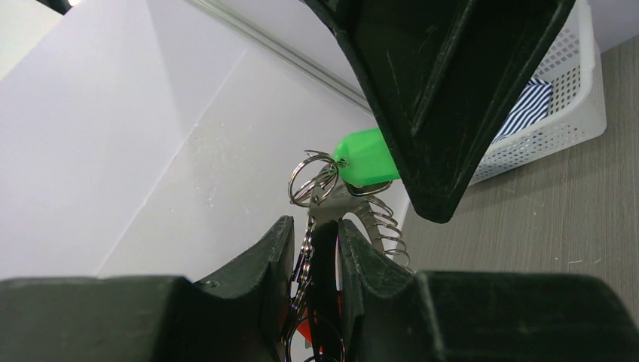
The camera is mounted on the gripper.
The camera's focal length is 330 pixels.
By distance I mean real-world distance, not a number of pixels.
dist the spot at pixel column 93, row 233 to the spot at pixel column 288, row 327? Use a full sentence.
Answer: In the real scene, the spot at pixel column 93, row 233 and the spot at pixel column 288, row 327 are separated by 26.7 inches, point to point.
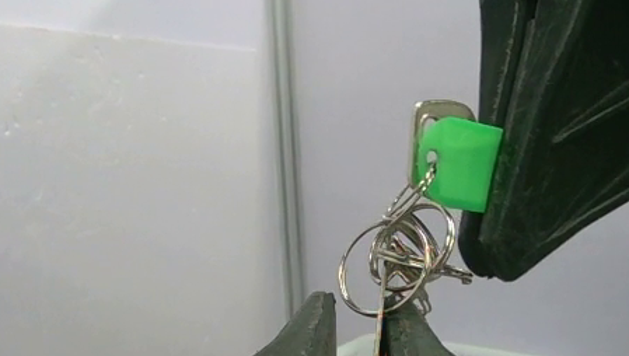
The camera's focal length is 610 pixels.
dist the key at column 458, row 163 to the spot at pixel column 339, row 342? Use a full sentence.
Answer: In the real scene, the key at column 458, row 163 and the spot at pixel column 339, row 342 are separated by 37.6 inches, point to point.
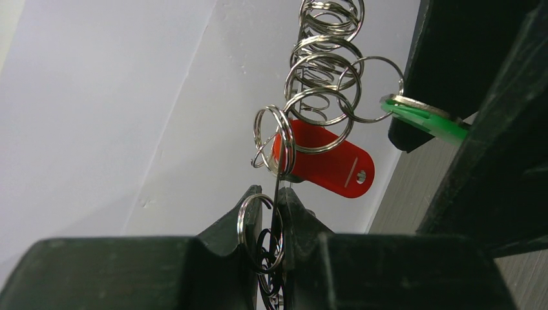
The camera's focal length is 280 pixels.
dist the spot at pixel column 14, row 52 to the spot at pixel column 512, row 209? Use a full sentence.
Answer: In the real scene, the spot at pixel column 14, row 52 and the spot at pixel column 512, row 209 are separated by 32.9 inches, point to point.
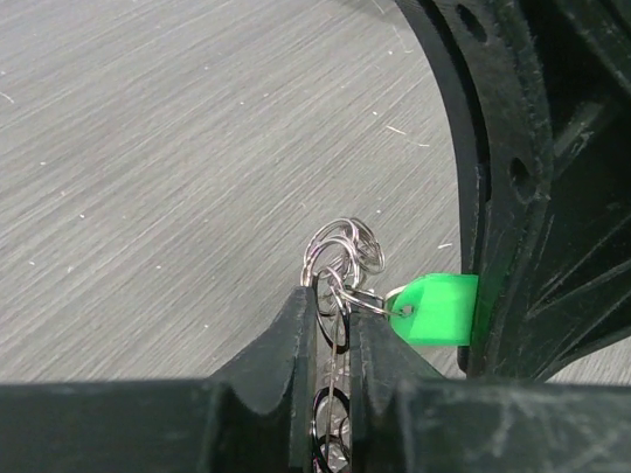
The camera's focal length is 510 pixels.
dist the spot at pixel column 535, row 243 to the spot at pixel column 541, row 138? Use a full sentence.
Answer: In the real scene, the spot at pixel column 535, row 243 and the spot at pixel column 541, row 138 are separated by 1.0 inches, point to point.
